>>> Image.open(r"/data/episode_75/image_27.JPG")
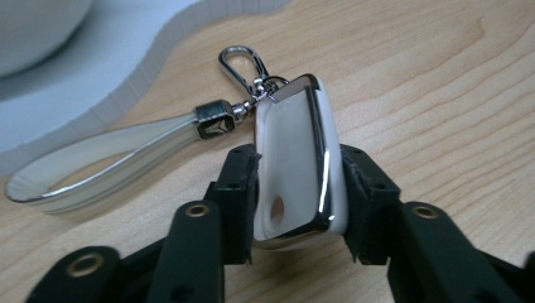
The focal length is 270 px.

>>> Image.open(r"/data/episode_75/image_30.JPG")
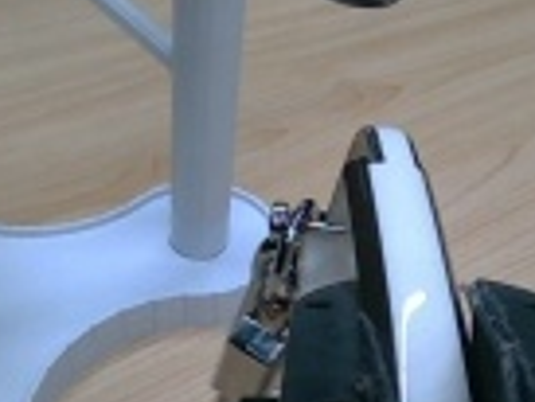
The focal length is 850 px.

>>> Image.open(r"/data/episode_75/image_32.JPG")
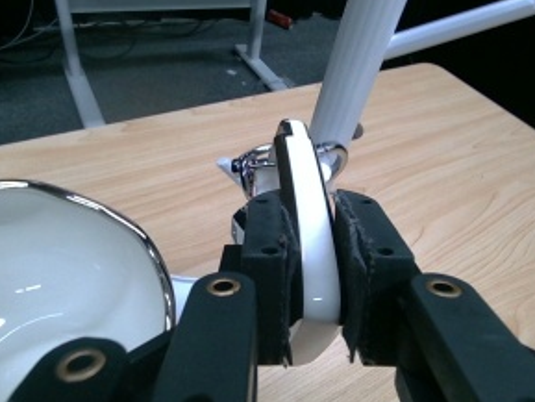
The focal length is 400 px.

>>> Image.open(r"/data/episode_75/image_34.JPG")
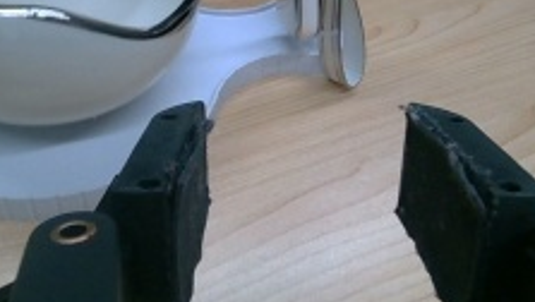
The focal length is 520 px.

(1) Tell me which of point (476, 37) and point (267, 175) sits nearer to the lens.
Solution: Point (267, 175).
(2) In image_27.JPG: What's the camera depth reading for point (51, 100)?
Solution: 124mm.
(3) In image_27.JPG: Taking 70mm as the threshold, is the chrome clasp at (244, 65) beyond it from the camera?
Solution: Yes.
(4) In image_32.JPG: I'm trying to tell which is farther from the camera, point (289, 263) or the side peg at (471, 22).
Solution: The side peg at (471, 22).
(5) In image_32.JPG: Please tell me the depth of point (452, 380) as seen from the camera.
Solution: 55mm.
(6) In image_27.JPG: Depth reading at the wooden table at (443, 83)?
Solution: 147mm.
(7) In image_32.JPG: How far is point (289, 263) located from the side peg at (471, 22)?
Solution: 114mm.
